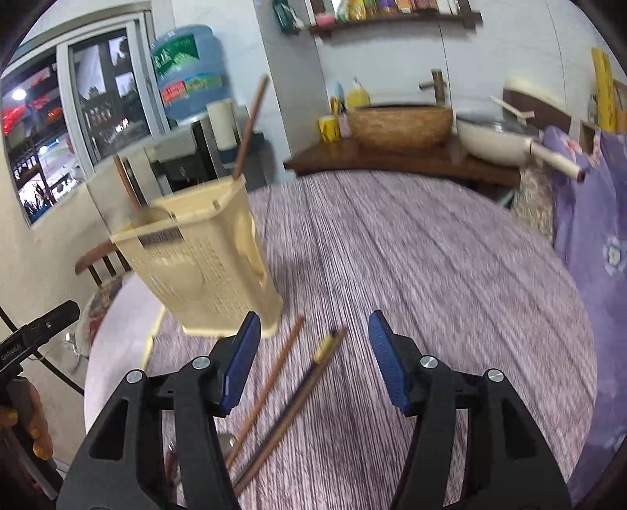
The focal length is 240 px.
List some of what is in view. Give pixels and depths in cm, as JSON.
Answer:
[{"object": "holder", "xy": [203, 266], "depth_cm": 18.7}, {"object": "basket sink", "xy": [400, 121], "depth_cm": 58.1}, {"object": "cream pan", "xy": [497, 141], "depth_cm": 43.8}, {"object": "purple striped cloth", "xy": [431, 275], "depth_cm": 27.1}]

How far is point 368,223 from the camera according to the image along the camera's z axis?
1.270 feet

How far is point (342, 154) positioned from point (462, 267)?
597 millimetres

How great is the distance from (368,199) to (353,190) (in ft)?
0.17

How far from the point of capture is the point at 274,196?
1.812 ft

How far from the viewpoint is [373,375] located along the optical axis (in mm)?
192

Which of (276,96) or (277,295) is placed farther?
(276,96)

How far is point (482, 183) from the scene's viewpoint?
1.790 feet

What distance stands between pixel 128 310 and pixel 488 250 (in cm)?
58.6

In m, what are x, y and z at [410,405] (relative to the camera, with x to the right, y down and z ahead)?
(0.031, 0.048, 0.061)

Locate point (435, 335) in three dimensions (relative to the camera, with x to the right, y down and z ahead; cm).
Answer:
(12.1, 8.1, 20.7)

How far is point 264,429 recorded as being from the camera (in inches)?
6.50

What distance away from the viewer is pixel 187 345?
0.25 metres

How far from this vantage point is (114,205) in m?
0.70

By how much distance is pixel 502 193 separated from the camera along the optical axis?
526 millimetres

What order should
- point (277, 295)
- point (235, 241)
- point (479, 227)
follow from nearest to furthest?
point (235, 241) → point (277, 295) → point (479, 227)

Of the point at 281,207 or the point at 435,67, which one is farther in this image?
the point at 435,67

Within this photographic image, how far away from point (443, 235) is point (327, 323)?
0.22 meters
